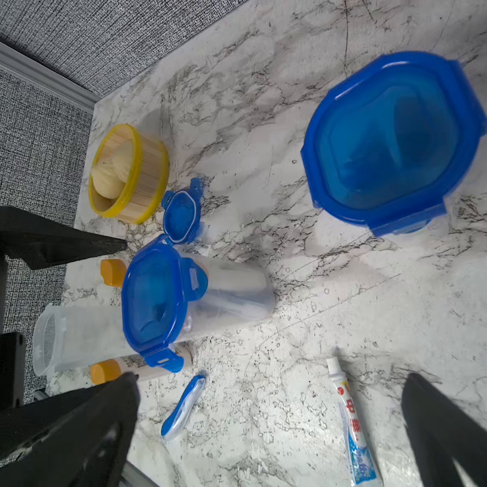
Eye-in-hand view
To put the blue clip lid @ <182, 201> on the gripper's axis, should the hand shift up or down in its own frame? Down.
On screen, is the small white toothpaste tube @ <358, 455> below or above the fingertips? Below.
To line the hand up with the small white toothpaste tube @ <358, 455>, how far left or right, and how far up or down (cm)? 7.5 cm to the right / 17.7 cm down.
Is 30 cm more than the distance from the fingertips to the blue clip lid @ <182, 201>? No.
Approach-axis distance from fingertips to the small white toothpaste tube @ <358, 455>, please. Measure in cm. Roughly 7.0 cm.
